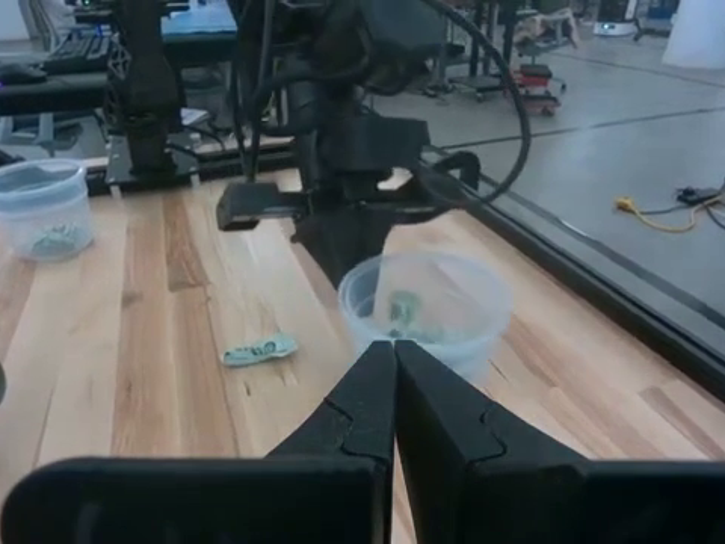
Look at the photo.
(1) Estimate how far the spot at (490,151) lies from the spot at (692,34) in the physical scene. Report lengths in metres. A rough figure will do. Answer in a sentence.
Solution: The Euclidean distance from the spot at (692,34) to the spot at (490,151) measures 2.83 metres.
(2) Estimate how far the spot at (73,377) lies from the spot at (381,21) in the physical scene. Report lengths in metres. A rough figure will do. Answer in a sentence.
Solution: The Euclidean distance from the spot at (381,21) to the spot at (73,377) measures 0.34 metres.
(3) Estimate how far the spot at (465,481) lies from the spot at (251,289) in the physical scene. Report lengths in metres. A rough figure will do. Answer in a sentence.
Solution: The Euclidean distance from the spot at (251,289) to the spot at (465,481) measures 0.43 metres.
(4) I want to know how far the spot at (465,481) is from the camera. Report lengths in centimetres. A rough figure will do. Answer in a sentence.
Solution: The spot at (465,481) appears at a camera distance of 6 centimetres.
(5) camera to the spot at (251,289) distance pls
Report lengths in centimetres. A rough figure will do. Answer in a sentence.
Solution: From the lens, the spot at (251,289) is about 47 centimetres away.
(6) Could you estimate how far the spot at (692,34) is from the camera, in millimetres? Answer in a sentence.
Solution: Along the camera's viewing axis, the spot at (692,34) is 4559 millimetres out.
